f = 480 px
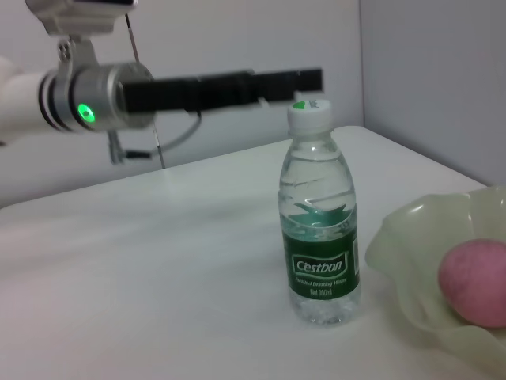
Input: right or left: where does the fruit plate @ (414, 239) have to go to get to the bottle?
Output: Left
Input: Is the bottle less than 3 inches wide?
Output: Yes
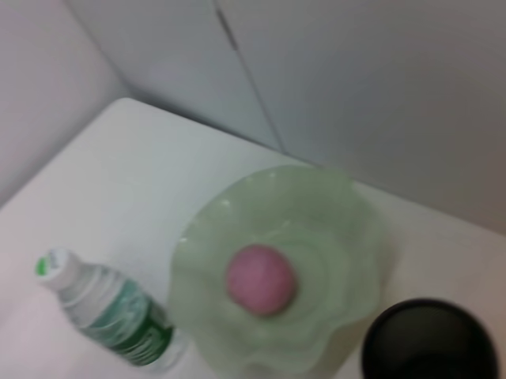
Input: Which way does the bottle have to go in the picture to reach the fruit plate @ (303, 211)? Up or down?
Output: Up
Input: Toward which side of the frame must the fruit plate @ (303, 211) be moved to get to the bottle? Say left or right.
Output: Left
